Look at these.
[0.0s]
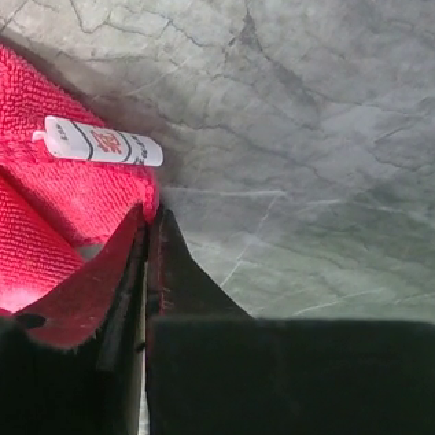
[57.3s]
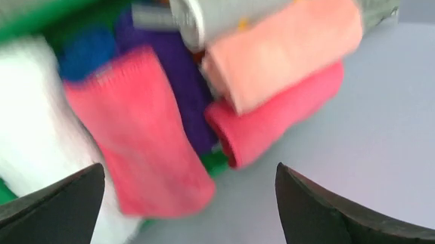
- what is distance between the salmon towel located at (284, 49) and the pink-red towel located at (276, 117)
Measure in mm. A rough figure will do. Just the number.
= 67
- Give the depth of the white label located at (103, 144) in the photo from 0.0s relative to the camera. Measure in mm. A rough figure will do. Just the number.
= 115
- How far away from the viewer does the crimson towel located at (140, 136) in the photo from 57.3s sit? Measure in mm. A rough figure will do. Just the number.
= 228
